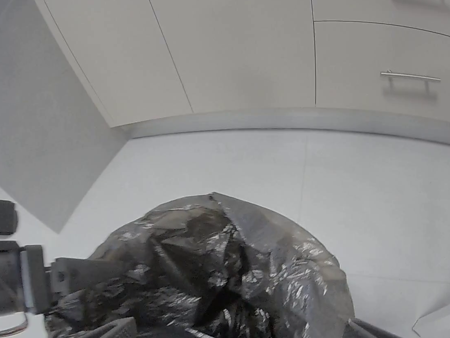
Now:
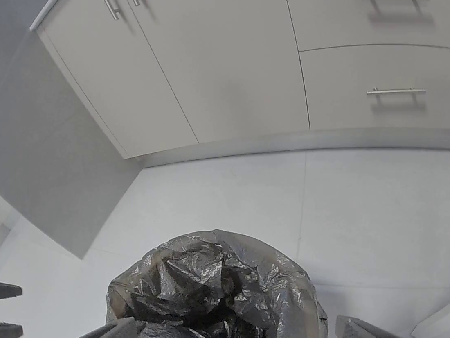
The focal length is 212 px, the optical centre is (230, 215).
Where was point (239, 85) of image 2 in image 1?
[244, 50]
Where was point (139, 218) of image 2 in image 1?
[123, 190]
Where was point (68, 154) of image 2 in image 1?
[49, 118]
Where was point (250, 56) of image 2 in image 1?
[260, 20]
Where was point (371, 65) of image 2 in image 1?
[388, 46]
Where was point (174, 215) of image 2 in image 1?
[161, 189]
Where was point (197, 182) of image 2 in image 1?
[188, 155]
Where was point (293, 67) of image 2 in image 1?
[306, 37]
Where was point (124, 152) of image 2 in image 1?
[110, 120]
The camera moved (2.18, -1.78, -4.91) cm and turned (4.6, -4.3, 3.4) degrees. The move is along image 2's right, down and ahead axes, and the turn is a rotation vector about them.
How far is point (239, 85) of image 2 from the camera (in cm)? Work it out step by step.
In image 1: (244, 50)
Lens distortion: too large to triangulate
Depth ≈ 51.7 cm
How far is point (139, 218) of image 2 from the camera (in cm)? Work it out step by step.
In image 1: (123, 190)
Lens distortion: too large to triangulate
Depth ≈ 75.9 cm
